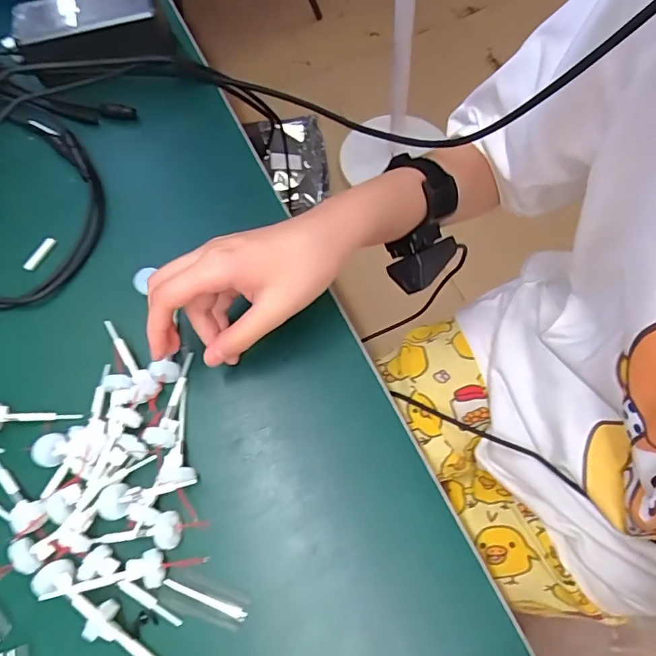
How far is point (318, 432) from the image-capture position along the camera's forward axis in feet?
1.075

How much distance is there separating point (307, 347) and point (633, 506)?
0.892 feet

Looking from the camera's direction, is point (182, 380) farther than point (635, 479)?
No

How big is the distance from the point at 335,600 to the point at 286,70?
1.635 m

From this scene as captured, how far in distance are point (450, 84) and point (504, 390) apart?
1538 millimetres

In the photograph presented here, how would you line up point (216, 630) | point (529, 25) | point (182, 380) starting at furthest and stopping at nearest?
point (529, 25) → point (182, 380) → point (216, 630)

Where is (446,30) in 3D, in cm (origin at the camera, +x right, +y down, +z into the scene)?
(39.3, -98.2, 160.7)

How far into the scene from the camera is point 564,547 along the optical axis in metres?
0.438

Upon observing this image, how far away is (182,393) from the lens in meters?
0.335

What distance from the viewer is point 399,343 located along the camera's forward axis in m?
0.624

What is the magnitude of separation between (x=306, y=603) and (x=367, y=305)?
398 mm

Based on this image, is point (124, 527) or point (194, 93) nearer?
point (124, 527)

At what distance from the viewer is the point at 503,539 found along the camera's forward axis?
45.5 centimetres

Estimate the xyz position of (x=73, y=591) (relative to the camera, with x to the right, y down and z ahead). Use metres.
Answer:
(-0.145, 0.150, 0.277)

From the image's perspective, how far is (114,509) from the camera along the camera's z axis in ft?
0.986

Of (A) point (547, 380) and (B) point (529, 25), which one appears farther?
(B) point (529, 25)

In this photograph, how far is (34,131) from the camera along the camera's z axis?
44.5cm

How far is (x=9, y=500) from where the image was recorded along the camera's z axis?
0.314 metres

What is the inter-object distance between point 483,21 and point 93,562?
191.7 cm

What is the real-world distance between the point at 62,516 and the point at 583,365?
0.396 metres

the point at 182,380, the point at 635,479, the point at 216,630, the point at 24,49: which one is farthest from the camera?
the point at 24,49

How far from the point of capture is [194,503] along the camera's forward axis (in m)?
0.303

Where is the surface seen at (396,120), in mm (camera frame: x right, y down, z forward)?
(189, -572, 1344)
